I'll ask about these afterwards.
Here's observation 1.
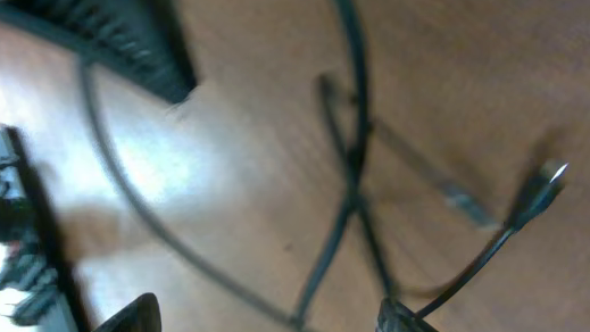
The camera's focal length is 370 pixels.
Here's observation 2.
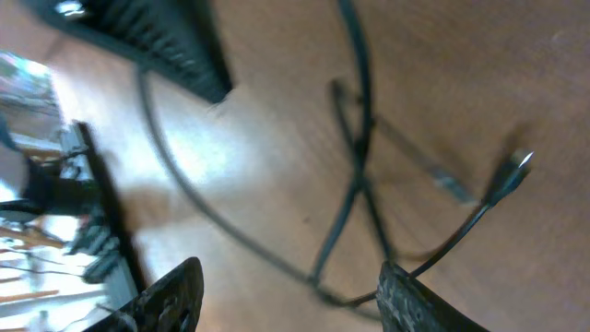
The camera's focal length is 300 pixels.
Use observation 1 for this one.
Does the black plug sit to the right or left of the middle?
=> right
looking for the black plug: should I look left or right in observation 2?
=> right
